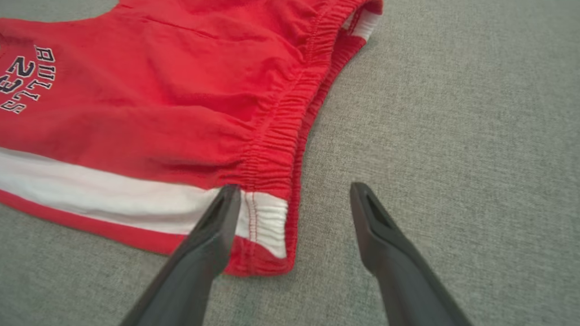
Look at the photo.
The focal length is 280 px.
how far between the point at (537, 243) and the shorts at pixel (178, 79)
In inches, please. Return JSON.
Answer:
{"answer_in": 8.0}
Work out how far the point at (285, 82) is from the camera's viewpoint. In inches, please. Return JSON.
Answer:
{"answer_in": 6.3}
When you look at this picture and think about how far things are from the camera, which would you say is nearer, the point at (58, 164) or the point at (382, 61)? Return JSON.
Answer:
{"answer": "point at (58, 164)"}
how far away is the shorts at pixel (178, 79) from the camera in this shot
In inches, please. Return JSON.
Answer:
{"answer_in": 6.6}
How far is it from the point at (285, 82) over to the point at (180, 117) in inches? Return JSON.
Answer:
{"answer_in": 2.4}
